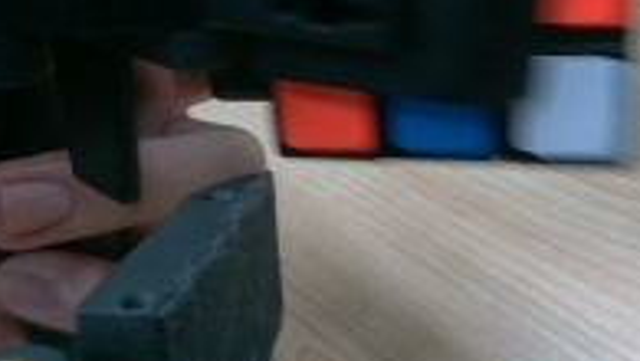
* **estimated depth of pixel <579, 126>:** 3.3 inches
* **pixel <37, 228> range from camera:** 5.0 inches
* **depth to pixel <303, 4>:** 3.0 inches
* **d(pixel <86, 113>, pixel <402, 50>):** 1.9 inches
